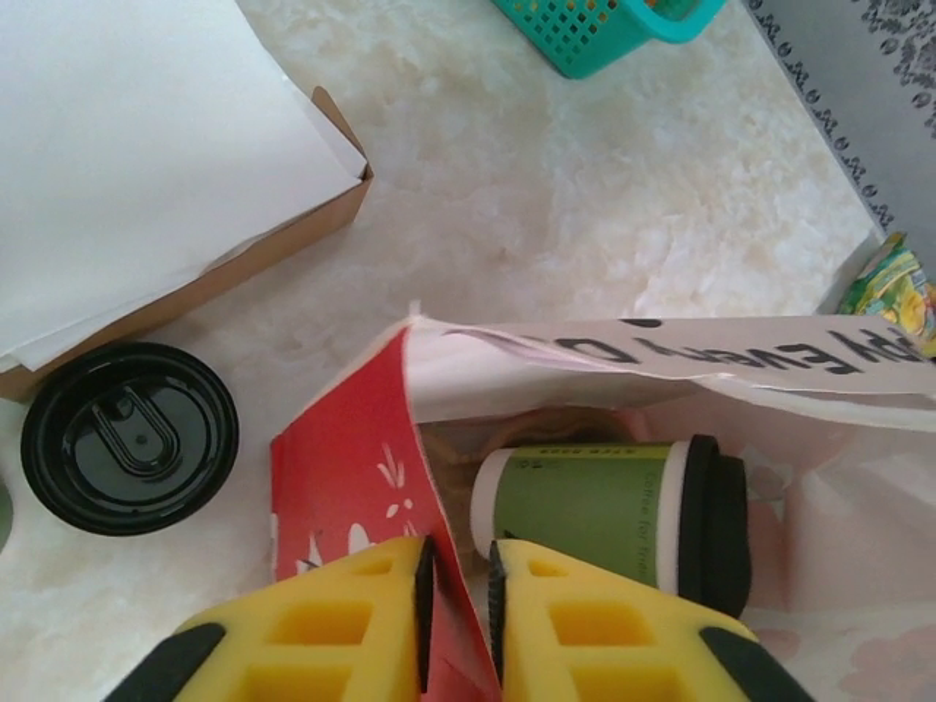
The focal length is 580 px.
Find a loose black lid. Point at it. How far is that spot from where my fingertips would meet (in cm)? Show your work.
Where the fingertips would meet: pixel (463, 565), depth: about 9.4 cm
Loose black lid: pixel (130, 438), depth: about 27.4 cm
Ahead = object depth - fingertip depth = 27.4 - 9.4 = 18.0 cm
Right of the fingertips: about -15.8 cm
Down from the fingertips: about 0.5 cm
Distance = sqrt(ahead^2 + right^2 + down^2) = sqrt(18.0^2 + (-15.8)^2 + 0.5^2) = 24.0 cm
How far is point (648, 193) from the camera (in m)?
0.456
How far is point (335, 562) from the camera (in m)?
0.081
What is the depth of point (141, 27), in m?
0.294
